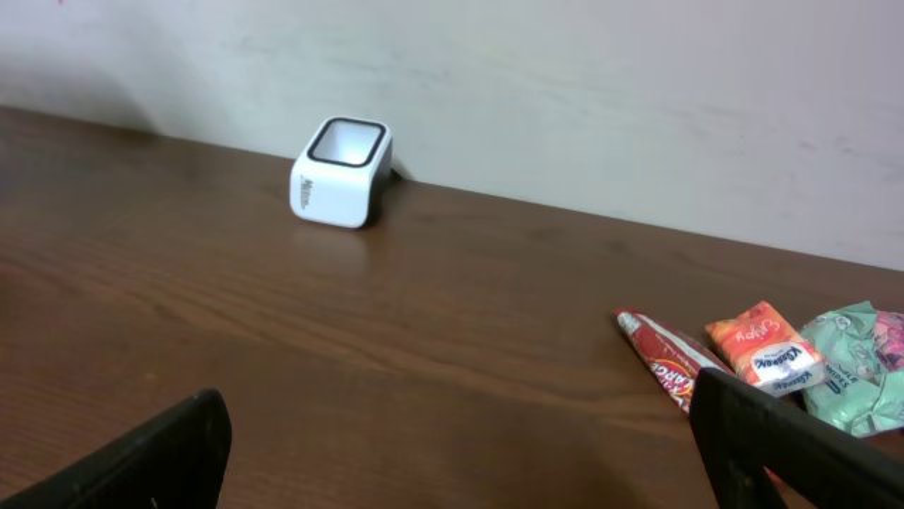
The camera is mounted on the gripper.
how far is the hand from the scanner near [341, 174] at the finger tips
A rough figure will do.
It's 42 cm.
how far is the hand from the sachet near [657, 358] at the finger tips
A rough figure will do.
It's 30 cm.
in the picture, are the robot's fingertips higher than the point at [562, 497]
Yes.
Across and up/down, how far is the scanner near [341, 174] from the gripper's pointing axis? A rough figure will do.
The gripper should go 11 cm left and 5 cm down.
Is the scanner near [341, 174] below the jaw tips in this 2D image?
No.
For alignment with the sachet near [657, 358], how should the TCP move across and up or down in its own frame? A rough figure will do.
The alignment correction needed for the sachet near [657, 358] in the gripper frame is 16 cm right and 15 cm down.
